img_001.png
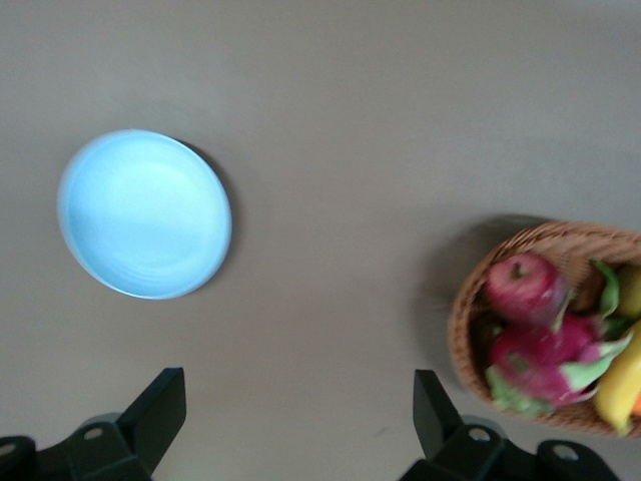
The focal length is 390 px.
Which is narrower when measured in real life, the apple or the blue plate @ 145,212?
The apple
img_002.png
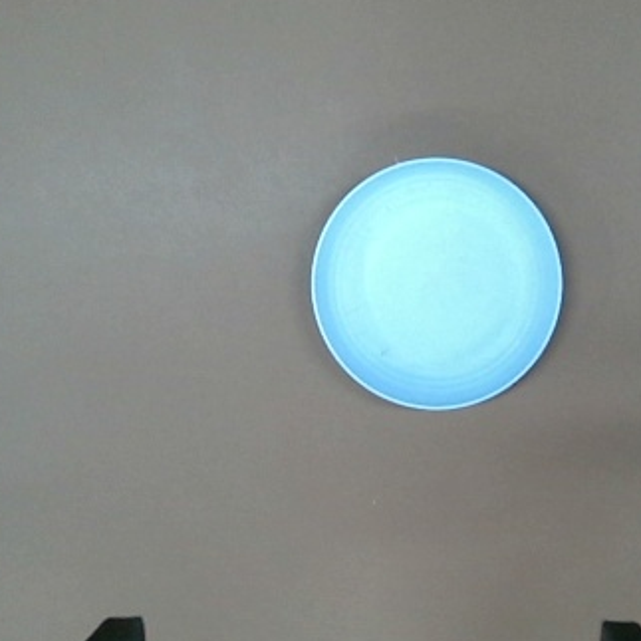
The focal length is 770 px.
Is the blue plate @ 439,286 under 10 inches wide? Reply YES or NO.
YES
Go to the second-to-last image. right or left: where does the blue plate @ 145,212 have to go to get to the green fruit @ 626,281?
Right
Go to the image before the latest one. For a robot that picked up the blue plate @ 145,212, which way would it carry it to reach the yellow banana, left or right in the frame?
Right
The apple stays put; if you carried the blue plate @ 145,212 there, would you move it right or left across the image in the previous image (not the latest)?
Right
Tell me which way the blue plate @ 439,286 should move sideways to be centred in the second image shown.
Left
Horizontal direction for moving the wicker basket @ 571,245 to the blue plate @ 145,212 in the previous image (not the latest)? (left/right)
Left
